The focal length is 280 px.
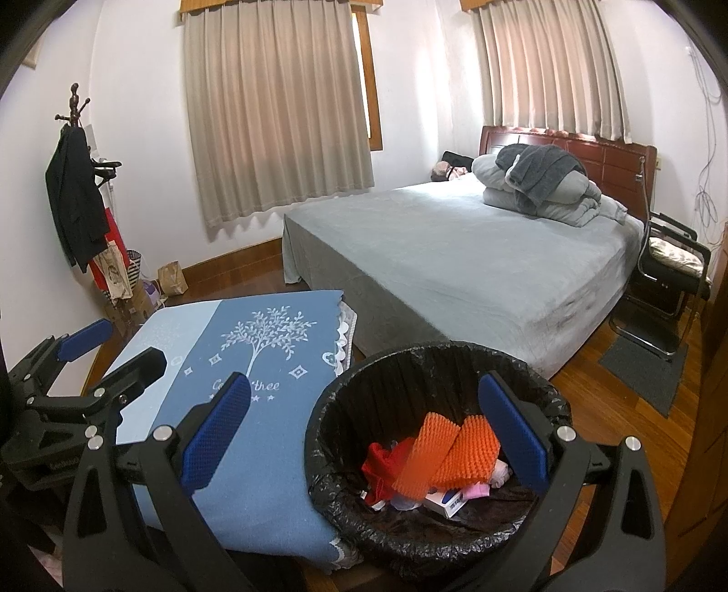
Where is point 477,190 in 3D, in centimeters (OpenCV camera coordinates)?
(84.0, -81.6, 186.7)

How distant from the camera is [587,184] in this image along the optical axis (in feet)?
3.308

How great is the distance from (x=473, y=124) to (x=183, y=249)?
10.113ft

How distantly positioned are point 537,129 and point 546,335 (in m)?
2.191

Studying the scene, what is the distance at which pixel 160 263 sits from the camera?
1898mm

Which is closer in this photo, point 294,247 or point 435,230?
point 435,230

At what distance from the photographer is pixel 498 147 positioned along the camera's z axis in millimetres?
2200

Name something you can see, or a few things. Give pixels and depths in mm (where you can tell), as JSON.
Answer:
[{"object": "coat rack", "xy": [74, 114]}, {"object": "grey cover", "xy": [455, 269], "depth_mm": 783}, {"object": "orange foam net", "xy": [437, 451]}, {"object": "blue cloth", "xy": [255, 346], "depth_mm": 509}, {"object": "black bag", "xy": [328, 492], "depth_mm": 239}, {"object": "black chair", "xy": [669, 273]}]

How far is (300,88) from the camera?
1771 mm

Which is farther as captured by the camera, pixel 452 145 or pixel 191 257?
pixel 452 145

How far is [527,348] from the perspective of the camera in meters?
0.576

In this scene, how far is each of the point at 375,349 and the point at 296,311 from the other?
47.0cm

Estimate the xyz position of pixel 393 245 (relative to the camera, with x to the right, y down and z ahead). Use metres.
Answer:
(0.104, -0.196, 1.009)

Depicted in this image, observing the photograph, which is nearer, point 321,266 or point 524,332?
point 524,332

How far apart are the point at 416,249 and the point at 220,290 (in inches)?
66.86

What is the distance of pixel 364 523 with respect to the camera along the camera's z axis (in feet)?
0.684

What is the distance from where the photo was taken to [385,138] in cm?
241.3

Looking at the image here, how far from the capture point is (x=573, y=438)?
0.202 feet
